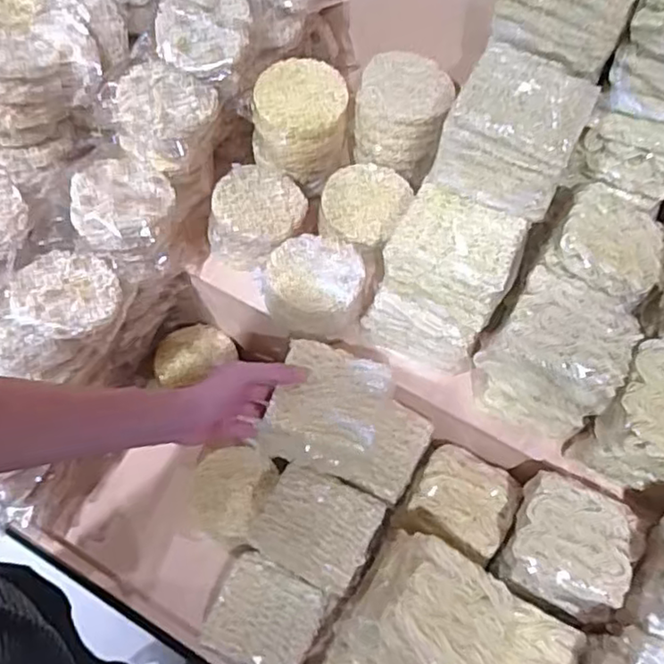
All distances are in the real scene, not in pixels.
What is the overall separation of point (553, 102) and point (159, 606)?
0.731 metres

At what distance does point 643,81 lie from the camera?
629mm

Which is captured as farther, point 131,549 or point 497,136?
point 131,549

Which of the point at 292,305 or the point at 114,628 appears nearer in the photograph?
the point at 292,305

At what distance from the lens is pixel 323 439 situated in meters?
0.670

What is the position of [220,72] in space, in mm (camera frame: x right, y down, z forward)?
(-131, -305, 759)

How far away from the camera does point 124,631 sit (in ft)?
4.417

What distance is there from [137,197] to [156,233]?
48 millimetres

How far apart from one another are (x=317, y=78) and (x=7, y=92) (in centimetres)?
35.4

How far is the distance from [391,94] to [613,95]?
0.245m

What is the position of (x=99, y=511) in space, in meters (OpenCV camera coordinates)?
(-0.314, 0.243, 0.872)

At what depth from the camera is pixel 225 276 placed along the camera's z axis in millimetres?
822

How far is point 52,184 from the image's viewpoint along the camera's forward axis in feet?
2.597

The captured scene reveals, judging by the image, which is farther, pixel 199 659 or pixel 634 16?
pixel 199 659

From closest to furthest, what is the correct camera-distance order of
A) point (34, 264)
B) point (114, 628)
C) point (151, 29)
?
1. point (34, 264)
2. point (151, 29)
3. point (114, 628)

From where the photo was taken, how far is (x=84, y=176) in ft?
2.430

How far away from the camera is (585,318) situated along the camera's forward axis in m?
0.632

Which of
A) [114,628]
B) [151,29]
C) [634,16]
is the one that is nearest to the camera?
[634,16]

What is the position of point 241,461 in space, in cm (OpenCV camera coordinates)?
(-11.7, 16.8, 83.4)

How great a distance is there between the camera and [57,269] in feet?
2.383

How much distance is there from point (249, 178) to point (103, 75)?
0.696ft

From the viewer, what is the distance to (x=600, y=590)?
25.29 inches

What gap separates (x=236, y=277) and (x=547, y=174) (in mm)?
393
